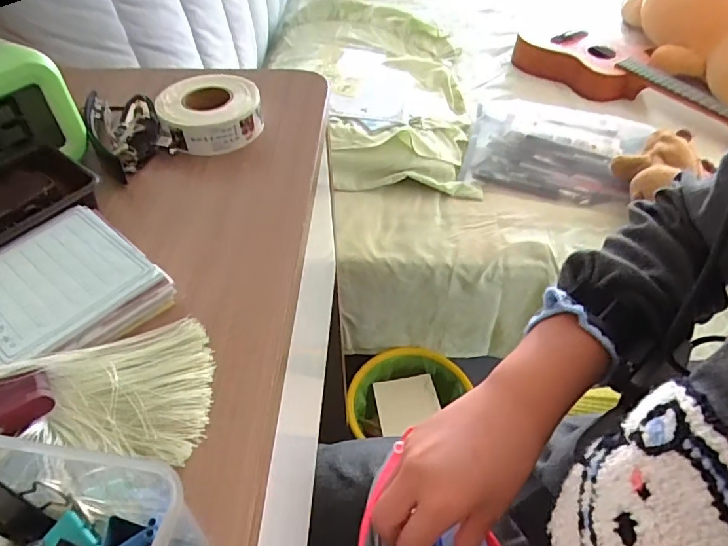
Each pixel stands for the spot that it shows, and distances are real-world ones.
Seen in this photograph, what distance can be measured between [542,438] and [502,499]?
0.05 m

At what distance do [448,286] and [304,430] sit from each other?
15.69 inches

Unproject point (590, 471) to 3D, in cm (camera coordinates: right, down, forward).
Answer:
(12.4, 10.8, 27.7)

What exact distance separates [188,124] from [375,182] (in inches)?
20.94

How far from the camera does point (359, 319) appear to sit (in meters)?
0.84

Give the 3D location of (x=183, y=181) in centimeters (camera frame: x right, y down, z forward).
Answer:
(-11.8, -6.0, 32.5)

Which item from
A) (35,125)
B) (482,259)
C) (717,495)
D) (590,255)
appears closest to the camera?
(717,495)

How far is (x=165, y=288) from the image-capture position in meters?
0.23

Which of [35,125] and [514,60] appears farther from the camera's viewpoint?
[514,60]

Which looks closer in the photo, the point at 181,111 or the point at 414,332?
the point at 181,111

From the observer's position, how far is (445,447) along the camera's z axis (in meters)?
0.32

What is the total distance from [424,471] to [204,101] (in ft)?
0.91

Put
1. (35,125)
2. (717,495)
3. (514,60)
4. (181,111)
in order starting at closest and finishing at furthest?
(717,495), (35,125), (181,111), (514,60)

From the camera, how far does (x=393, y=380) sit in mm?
909

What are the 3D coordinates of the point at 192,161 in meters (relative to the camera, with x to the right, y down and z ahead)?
(-0.114, -0.074, 0.329)

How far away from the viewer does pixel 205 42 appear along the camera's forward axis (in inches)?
29.29

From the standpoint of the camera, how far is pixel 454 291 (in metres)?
0.79

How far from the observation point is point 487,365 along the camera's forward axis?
35.45 inches

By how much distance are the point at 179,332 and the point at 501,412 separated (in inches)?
8.40

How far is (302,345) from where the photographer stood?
907mm

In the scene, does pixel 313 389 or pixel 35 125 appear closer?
pixel 35 125

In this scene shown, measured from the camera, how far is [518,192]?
83.8 centimetres

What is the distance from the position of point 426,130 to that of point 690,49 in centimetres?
62.4
